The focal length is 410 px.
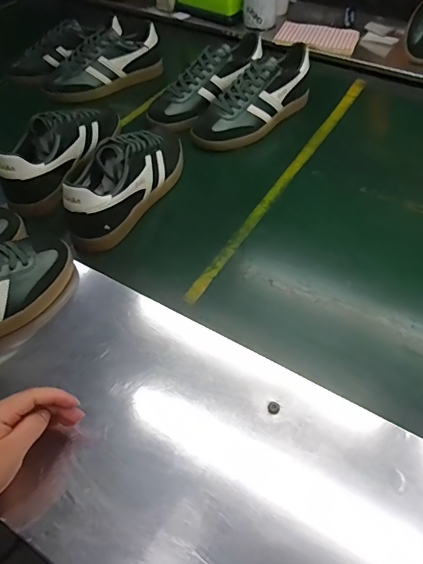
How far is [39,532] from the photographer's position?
0.36 m

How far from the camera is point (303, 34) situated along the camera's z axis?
993 millimetres

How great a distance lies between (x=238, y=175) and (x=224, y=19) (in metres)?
0.50

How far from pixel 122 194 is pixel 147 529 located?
0.41 meters

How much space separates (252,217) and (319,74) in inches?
18.63

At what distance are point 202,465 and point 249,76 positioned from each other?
2.140 ft

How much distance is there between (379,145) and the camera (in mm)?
1176

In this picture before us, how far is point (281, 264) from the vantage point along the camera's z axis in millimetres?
602

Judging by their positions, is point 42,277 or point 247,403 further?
point 42,277

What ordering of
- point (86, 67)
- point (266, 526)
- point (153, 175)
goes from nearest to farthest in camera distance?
point (266, 526) < point (153, 175) < point (86, 67)

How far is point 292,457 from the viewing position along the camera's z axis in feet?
1.32

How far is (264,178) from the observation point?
0.83 metres

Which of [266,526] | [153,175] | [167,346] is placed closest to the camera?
[266,526]

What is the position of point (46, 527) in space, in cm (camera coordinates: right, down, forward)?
(-14.5, 21.6, 36.3)

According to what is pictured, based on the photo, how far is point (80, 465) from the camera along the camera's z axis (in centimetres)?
39.5

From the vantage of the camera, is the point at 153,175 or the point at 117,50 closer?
the point at 153,175

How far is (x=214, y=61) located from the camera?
30.57 inches

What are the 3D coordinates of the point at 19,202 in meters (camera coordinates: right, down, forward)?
(-0.284, -0.117, 0.610)

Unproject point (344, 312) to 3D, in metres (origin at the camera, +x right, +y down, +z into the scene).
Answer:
(0.173, 0.039, 0.538)

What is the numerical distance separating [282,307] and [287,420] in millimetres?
162

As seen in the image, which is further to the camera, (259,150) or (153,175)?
(259,150)

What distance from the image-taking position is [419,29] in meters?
0.87

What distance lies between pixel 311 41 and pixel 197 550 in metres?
1.04
